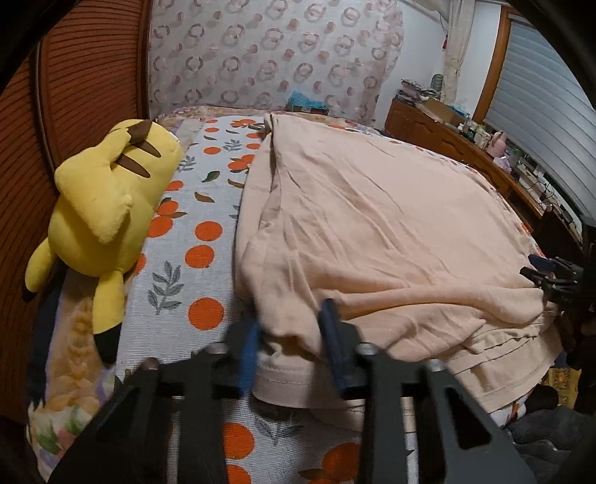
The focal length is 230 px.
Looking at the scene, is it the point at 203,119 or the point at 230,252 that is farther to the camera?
the point at 203,119

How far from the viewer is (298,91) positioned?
160.6cm

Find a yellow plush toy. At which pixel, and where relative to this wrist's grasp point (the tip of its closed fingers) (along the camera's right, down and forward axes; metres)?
[108, 208], offset (-0.256, -0.094, 0.112)

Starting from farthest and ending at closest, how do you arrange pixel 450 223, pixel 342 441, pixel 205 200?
pixel 450 223 → pixel 205 200 → pixel 342 441

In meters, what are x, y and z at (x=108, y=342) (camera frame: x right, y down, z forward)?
(-0.267, 0.133, 0.235)

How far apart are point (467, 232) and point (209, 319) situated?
0.258 meters

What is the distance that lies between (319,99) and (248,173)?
1.947m

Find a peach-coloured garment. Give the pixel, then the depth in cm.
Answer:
(372,223), 16.4 cm

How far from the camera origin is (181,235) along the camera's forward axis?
5.67 inches

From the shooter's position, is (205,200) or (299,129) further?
(299,129)

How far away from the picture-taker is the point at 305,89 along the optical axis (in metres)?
1.596

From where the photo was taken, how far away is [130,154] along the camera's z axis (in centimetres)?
32.9

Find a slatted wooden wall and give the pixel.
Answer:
(75, 75)

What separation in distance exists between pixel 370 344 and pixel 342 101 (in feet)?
7.010

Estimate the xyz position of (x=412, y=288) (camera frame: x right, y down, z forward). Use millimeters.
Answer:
(76, 24, 130)

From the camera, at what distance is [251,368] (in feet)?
0.261

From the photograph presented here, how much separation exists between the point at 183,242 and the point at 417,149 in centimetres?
41.5

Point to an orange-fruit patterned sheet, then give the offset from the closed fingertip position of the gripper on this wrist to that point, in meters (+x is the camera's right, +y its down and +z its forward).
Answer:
[201,231], offset (-0.062, -0.048, 0.019)

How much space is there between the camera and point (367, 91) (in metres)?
1.608

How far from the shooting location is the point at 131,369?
8.3 cm

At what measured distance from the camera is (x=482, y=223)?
22.5 cm
